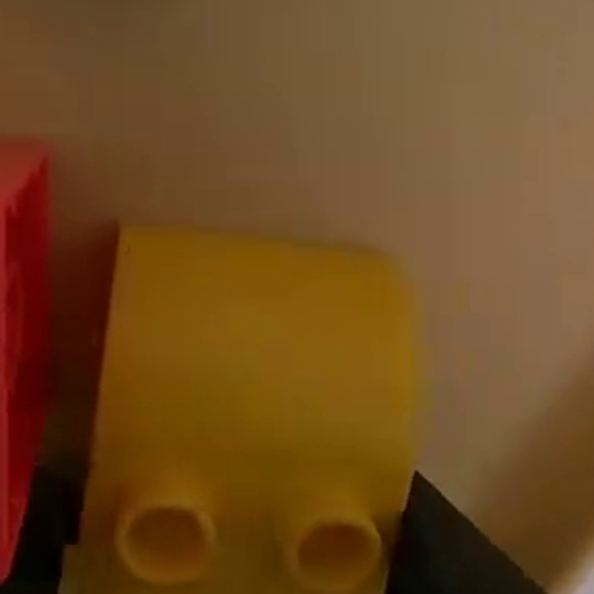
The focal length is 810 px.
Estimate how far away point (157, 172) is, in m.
0.092
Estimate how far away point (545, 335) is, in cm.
9.8
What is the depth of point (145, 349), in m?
0.076
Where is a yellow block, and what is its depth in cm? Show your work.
Position in the image: (256, 442)
Opposite edges: (92, 464), (403, 504)
Size in the image = sqrt((403 - 92)^2 + (504 - 464)^2) = 314 px
True size: about 3.0 cm
Depth = focal length * true size / size in the image = 810 * 3.0 / 314 = 7.7 cm
